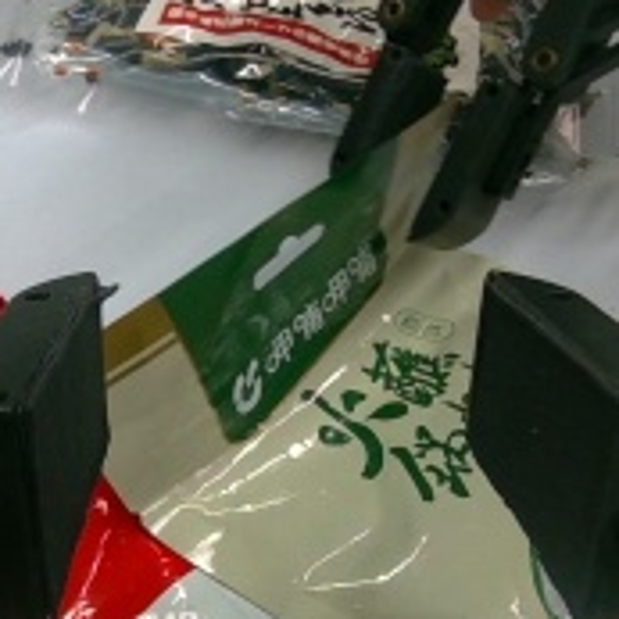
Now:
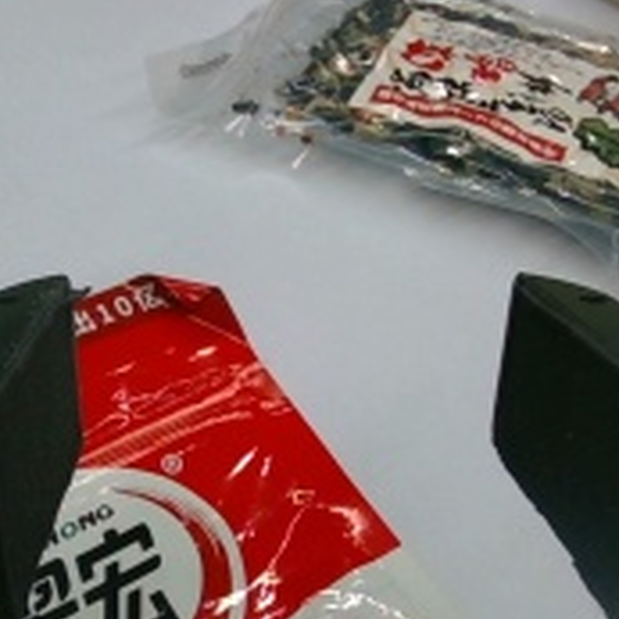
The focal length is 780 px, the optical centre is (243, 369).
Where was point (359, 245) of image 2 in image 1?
[163, 194]
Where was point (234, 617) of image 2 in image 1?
out of view
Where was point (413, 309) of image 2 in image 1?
hidden
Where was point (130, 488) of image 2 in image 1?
out of view
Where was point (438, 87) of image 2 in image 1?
out of view
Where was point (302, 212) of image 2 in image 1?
[96, 165]
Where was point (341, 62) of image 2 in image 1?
out of view
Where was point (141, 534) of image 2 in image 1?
out of view
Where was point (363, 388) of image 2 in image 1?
hidden
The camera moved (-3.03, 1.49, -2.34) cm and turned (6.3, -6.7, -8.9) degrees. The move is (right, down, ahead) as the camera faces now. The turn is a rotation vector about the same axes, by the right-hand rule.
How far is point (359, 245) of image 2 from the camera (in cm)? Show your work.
Match in image 1: (163, 194)
Lens distortion: small
With the camera's turn undone = (163, 194) rotated by (-6.3, 6.7, 8.9) degrees = (276, 279)
Shift in x = 276 - 359 = -83 px
Pixels from centre = 276 - 243 = 33 px
Depth = (focal length * move right - pixels from centre * move ahead) / shift = (780 * (-3.03) - 33 * (-2.34)) / (-83) = (-2363.4 - (-77.22)) / (-83) = -2286.18 / (-83) = 27.5 cm
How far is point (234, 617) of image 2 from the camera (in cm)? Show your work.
Match in image 1: out of view, so can't triangulate
Depth by eye: about 17.6 cm
